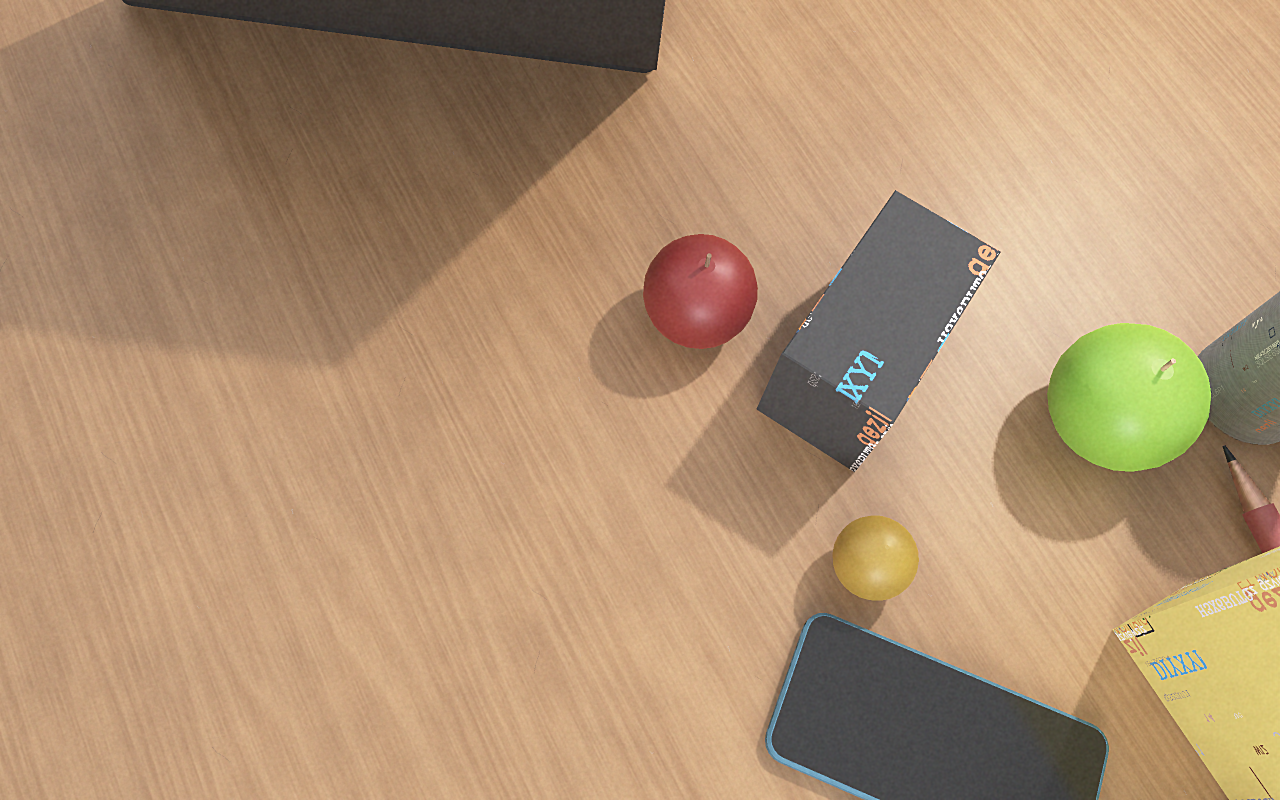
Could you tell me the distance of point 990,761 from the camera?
51.5 centimetres

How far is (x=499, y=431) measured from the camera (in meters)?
0.571

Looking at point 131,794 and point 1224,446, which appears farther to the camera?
point 1224,446

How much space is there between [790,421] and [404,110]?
11.96 inches

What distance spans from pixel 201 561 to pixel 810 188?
404 mm

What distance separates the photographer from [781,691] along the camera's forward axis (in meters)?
0.524

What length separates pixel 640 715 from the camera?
52.0cm

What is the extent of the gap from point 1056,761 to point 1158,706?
0.222 ft

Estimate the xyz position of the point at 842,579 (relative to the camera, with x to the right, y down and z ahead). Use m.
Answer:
(0.102, 0.090, 0.530)

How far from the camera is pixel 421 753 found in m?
0.506

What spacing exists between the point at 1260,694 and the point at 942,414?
20.4 cm

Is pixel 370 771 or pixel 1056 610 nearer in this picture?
pixel 370 771

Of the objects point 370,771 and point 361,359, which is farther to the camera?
point 361,359

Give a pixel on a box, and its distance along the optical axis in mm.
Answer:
[876, 330], 526 mm

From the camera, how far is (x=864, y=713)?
51.9 cm

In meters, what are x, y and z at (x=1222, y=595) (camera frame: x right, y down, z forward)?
(0.255, 0.085, 0.461)

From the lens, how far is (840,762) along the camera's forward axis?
0.510 meters

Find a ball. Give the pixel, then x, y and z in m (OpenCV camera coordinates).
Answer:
(875, 558), at (0.115, 0.077, 0.516)

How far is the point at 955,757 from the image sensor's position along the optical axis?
51.4cm
